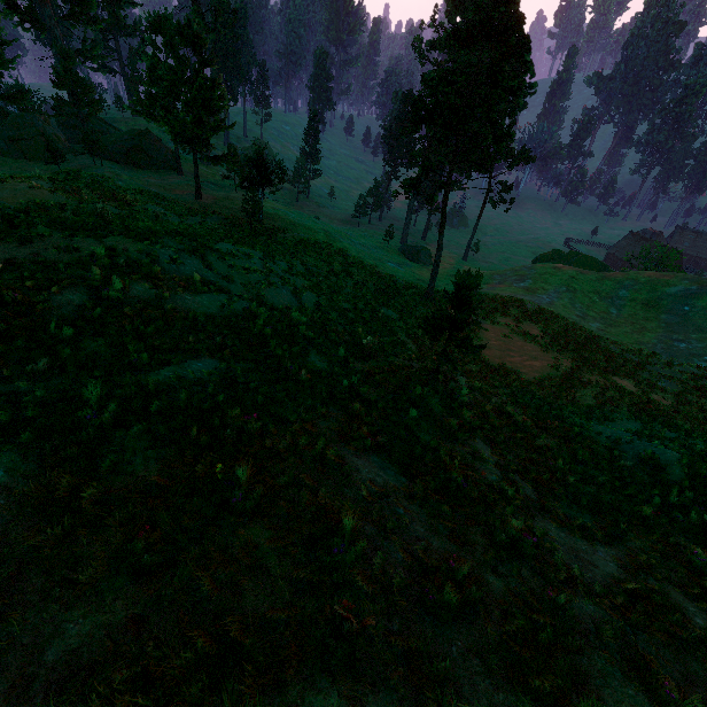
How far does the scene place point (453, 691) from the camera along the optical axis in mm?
3348

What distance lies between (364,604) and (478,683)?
123 cm

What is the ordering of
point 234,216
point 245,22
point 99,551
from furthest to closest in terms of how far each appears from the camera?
point 245,22 → point 234,216 → point 99,551

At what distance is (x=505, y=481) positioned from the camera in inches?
290

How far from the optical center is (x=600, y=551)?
6716 mm

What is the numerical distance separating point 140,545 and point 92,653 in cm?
94

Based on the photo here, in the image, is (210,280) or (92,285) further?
(210,280)

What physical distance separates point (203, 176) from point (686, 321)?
203 ft

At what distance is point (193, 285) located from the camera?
491 inches

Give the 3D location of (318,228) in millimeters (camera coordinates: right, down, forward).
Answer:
(-4077, -14320, 41943)

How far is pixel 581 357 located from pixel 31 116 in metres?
60.1

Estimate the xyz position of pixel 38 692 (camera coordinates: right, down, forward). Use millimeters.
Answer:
(-2304, 2475, 2675)

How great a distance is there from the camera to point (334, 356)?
36.4 ft

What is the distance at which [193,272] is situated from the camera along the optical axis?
13.5m

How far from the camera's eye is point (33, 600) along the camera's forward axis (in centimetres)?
320

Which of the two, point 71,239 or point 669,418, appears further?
point 669,418

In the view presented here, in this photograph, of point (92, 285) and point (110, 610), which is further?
point (92, 285)

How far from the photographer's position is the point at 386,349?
46.3 feet

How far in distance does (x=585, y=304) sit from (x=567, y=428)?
1335 inches

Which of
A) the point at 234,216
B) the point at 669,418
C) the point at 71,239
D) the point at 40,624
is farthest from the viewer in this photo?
the point at 234,216

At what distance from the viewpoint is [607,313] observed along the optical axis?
39191 mm

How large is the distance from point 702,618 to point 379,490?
5.19 m

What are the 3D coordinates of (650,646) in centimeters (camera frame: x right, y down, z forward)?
(372, 368, 473)
